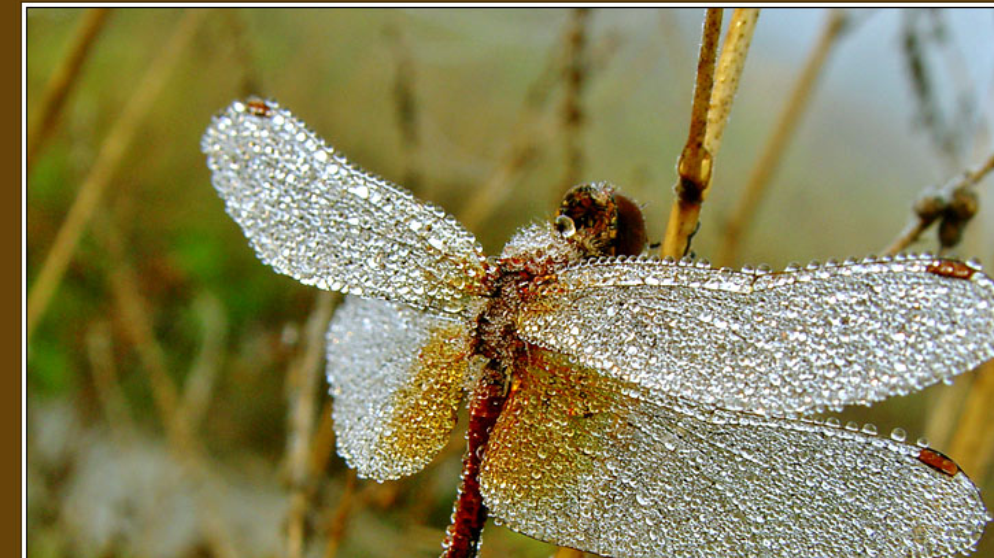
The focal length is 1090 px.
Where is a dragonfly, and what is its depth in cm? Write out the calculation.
Location: (613, 379)
Endpoints: (229, 214), (975, 488)
Span in pixels = sqrt((975 - 229)**2 + (488 - 214)**2) = 795 px
True span ~ 4.4 cm
Distance from the camera = focal length * true span / span in pixels = 1090 * 4.4 / 795 = 6.0 cm
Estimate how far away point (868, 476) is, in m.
0.06
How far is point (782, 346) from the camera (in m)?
0.06
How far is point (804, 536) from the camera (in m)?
0.06
